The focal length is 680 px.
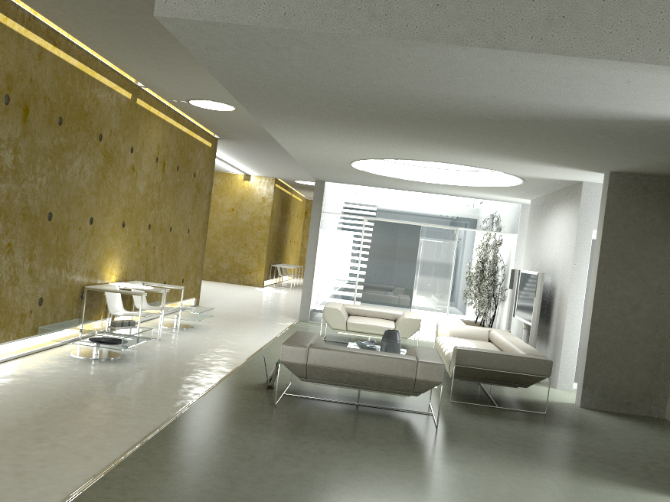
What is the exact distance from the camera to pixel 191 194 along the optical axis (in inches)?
473

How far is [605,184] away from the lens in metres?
7.78

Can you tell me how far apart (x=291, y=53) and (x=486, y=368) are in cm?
416

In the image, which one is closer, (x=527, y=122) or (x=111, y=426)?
(x=111, y=426)

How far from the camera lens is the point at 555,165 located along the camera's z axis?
25.3ft

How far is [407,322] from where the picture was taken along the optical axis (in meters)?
10.1

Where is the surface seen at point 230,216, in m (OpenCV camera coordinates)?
(-3.14, -1.04, 20.34)

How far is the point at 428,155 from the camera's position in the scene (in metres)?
8.13

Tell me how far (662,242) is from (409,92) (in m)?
4.19

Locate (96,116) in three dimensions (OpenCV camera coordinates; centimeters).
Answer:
(-277, -156, 796)

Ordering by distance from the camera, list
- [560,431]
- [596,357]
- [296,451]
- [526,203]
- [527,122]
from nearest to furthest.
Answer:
[296,451], [527,122], [560,431], [596,357], [526,203]

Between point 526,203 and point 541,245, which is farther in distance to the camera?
point 526,203

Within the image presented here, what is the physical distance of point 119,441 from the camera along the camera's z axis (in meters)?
4.61

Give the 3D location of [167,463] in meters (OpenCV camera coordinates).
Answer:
(-1.06, 1.35, 4.30)

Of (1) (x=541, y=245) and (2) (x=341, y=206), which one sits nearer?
(1) (x=541, y=245)

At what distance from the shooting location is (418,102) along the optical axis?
539 centimetres

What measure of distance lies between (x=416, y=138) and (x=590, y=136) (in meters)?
1.82

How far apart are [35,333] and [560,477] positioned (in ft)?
17.4

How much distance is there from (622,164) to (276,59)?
166 inches

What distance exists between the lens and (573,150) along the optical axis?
261 inches

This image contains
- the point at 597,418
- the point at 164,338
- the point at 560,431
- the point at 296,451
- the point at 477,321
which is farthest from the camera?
the point at 477,321

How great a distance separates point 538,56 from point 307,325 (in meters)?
8.97

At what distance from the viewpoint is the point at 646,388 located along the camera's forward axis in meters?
7.64
